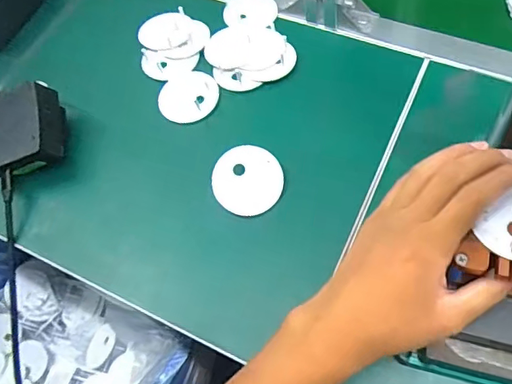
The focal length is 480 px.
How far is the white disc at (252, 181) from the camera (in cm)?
43.0
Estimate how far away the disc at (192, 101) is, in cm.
49.8
